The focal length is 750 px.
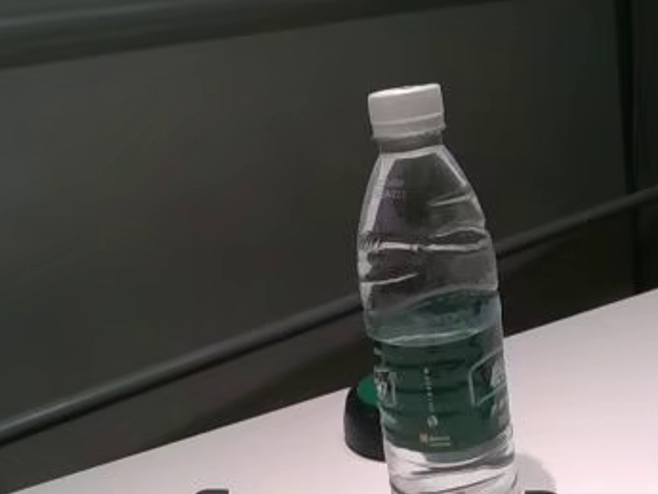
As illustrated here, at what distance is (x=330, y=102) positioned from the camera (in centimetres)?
104.8

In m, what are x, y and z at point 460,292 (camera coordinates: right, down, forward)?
(0.057, 0.020, 0.321)

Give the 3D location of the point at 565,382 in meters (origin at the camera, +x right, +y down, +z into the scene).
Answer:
(0.166, 0.095, 0.515)

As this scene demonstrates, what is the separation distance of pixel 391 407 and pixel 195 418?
708 millimetres

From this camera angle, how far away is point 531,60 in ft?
4.135

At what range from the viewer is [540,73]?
1277mm

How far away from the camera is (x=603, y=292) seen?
149.4 cm

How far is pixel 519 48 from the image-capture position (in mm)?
1244

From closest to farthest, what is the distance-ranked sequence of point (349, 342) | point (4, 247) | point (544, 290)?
point (4, 247)
point (349, 342)
point (544, 290)

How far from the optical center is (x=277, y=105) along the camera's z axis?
1003 millimetres

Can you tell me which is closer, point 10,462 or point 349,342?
point 10,462

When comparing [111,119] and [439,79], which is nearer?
[111,119]

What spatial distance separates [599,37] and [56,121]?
96.3cm

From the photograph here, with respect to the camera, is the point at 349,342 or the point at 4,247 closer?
the point at 4,247

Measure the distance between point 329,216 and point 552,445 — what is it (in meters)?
0.664

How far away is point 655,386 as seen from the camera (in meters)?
0.488

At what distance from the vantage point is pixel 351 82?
1.064 m

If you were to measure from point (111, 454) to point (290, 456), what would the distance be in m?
0.553

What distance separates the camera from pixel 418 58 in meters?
1.127

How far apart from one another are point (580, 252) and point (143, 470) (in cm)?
113.8

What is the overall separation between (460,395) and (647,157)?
1.301 meters

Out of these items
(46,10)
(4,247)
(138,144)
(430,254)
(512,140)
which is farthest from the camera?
(512,140)

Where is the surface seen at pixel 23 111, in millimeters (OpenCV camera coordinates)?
(-334, -147, 834)
